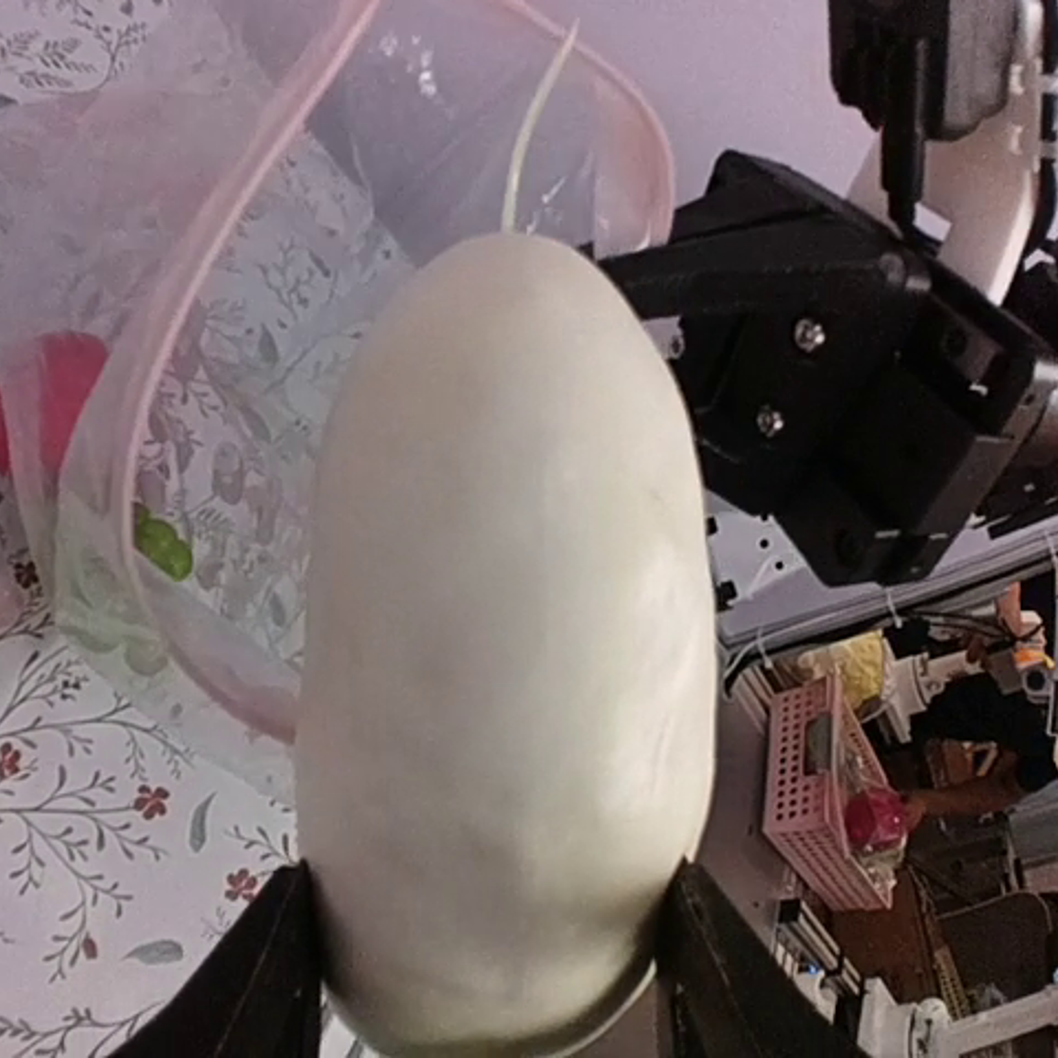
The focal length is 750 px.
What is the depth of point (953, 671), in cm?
119.6
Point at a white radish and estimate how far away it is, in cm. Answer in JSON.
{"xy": [508, 693], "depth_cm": 8.0}
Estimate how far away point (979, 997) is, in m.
1.04
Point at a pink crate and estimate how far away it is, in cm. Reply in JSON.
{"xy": [803, 827], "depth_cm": 69.6}
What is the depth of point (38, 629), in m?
0.30
